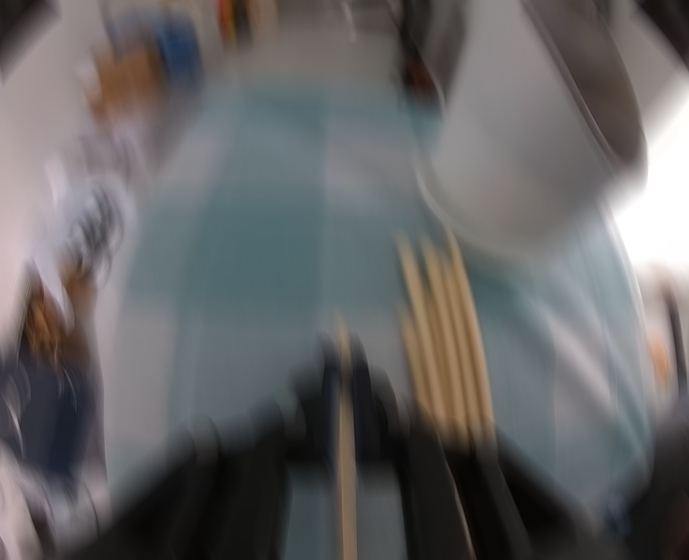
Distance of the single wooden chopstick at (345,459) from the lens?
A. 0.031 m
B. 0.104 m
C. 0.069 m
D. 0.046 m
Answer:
B
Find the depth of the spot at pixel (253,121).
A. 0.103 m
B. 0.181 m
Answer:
B
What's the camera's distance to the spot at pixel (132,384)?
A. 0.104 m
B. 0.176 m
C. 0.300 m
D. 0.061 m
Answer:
A
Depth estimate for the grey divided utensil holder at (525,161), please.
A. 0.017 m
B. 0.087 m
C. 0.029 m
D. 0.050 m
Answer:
B
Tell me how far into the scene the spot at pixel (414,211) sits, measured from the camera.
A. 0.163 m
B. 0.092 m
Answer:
A
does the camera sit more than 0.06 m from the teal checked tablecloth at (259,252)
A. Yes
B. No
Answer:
A
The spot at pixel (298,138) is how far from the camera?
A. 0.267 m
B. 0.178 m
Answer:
B
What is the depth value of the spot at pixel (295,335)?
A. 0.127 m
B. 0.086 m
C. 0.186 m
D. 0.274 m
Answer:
A
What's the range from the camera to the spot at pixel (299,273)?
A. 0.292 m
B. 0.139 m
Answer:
B
